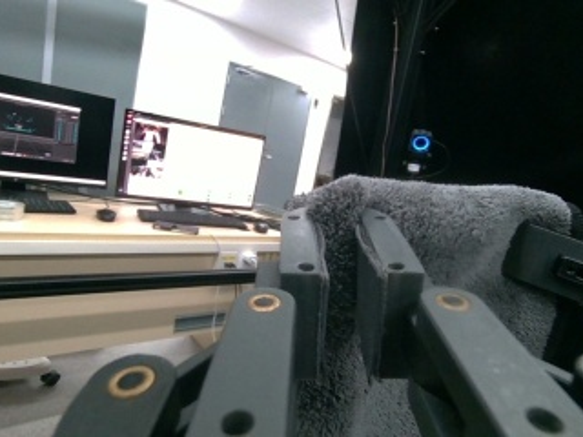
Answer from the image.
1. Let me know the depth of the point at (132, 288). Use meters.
1.007 m from the camera.
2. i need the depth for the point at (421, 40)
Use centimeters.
It's roughly 137.5 cm from the lens.
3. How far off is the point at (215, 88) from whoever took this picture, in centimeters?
Looks like 406.9 cm.
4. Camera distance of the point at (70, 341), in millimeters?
That's 1283 mm.
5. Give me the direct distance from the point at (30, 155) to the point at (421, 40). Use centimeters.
Looks like 145.2 cm.
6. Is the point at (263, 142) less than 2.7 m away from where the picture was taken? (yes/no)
yes
